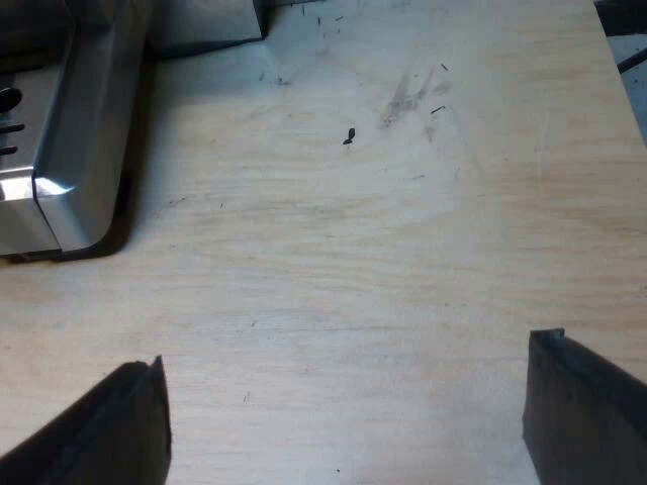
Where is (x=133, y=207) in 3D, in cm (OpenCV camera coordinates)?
(-11.7, -2.7, 36.4)

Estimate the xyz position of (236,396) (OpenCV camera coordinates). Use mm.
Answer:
(-46, 67, 292)

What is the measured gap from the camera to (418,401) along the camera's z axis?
0.915 feet

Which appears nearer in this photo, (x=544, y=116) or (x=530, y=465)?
(x=530, y=465)

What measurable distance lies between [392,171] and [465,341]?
11.1 cm

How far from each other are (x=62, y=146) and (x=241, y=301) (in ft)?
0.401

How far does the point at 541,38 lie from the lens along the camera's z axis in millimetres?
394

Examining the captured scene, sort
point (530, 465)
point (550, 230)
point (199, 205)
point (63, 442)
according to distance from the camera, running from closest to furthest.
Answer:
point (63, 442) → point (530, 465) → point (550, 230) → point (199, 205)

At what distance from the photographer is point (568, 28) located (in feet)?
1.300

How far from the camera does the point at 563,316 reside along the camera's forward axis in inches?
11.47

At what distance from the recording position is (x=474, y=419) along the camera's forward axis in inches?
10.68

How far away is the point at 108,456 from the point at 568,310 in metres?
0.253

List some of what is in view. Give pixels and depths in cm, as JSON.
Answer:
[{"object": "loose bean", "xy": [349, 136], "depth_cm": 37.1}, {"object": "machine", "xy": [61, 131], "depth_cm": 32.6}]

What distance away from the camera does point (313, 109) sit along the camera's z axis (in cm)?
38.7

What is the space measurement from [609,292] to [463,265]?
0.224 ft

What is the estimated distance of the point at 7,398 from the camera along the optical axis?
1.011 ft

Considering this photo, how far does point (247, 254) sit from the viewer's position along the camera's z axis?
335mm

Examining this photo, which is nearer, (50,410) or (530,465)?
(530,465)
